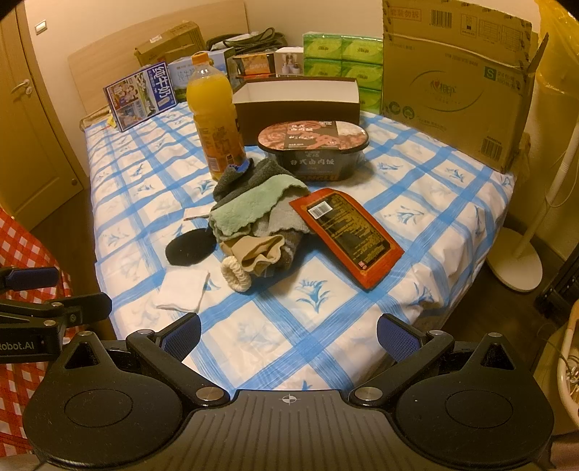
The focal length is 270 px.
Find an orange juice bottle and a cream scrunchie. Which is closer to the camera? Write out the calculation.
Orange juice bottle: at (210, 94), depth: about 41.5 cm
Cream scrunchie: at (238, 278), depth: about 35.3 cm
Depths: 35.3 < 41.5
Closer: cream scrunchie
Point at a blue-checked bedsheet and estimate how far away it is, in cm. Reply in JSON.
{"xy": [302, 329], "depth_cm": 32.5}
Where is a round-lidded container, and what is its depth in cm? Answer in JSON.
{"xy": [312, 149], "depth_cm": 45.1}
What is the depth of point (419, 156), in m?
0.56
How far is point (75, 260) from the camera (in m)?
1.12
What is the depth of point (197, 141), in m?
0.71
